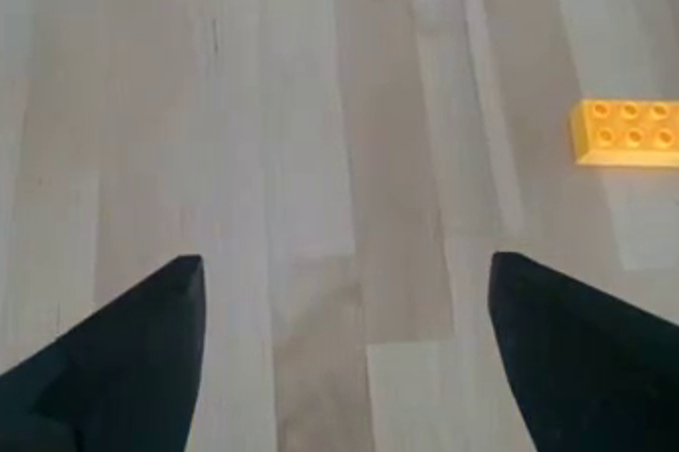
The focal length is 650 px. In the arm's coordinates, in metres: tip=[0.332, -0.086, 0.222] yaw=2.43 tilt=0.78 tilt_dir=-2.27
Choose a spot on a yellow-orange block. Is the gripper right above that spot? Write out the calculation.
Yellow-orange block: at (632, 133)
Spot straight below the gripper: (314, 406)
Error right in the image ≈ 0.176 m
Error up in the image ≈ 0.140 m
Image right, in the arm's axes = (cos(yaw), sin(yaw)) = (cos(2.43), sin(2.43)) = (-0.757, 0.653)
Image up, in the arm's axes = (-sin(yaw), cos(yaw)) = (-0.653, -0.757)
Move = error right × image right + error up × image up = 0.176 × (-0.757, 0.653) + 0.140 × (-0.653, -0.757) = (-0.225, 0.009) m
Target = tip + move = (0.332, -0.086) + (-0.225, 0.009) = (0.107, -0.077) m
Length of the move = √((-0.225)² + 0.009²) = 0.225 m
Lined up (within 0.02 m)? 0.225 ≥ 0.02, so no
